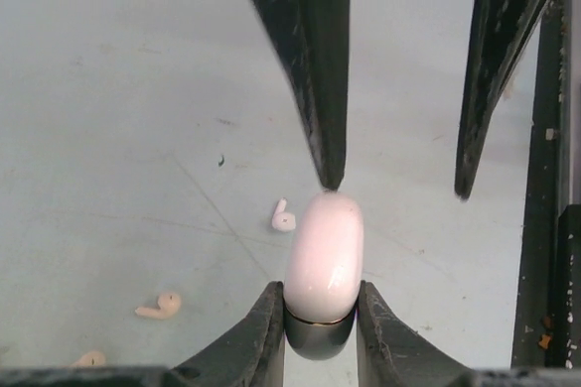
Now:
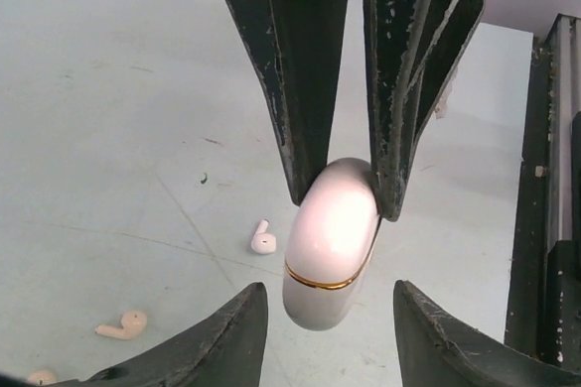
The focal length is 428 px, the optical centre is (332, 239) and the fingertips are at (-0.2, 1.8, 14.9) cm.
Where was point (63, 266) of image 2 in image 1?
[97, 253]
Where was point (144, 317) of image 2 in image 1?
[178, 297]
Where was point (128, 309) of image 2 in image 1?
[163, 290]
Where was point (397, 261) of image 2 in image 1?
[411, 232]
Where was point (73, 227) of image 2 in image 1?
[103, 215]
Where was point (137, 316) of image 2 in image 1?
[172, 297]
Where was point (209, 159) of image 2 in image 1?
[224, 141]
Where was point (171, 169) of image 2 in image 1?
[189, 152]
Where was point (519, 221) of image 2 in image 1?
[530, 186]
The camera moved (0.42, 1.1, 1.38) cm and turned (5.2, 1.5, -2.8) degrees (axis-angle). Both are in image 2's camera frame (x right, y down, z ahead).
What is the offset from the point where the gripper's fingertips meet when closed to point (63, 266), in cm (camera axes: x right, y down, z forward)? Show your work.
Same point in image 1: (97, 253)
Lens distortion: small, but the point shifts too little to triangulate reliably
Depth by eye ≈ 29.7 cm
Right of the camera ≈ -18.9 cm
Down from the camera ≈ 1.9 cm
Offset = (right, down, depth) − fingertips = (-18.9, 1.9, 29.7) − (-0.2, 1.8, 14.9) = (-18.7, 0.1, 14.8) cm
Between the fingers? no
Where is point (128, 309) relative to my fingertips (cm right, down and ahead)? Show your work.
Same point in image 1: (163, 290)
Lens distortion: small
With the camera's turn undone = (163, 290) rotated by (-5.2, -1.5, 2.8) degrees = (144, 322)
Shift in x = 144 − 128 = 16 px
Pixels from centre = 144 − 332 = -188 px
Depth = (focal length × move right − pixels from centre × move ahead) / shift = (428 × 0.42 − (-188) × 1.38) / 16 = (179.76 − (-259.44)) / 16 = 439.2 / 16 = 27.4 cm
Right of the camera = (x − centre x) × depth / focal length = (128 − 332) × 27.4 / 428 = -13.1 cm
Down from the camera = (y − centre y) × depth / focal length = (309 − 239) × 27.4 / 428 = 4.5 cm
Offset = (right, down, depth) − fingertips = (-13.1, 4.5, 27.4) − (-0.2, 1.8, 14.9) = (-12.9, 2.7, 12.5) cm
Between the fingers? no
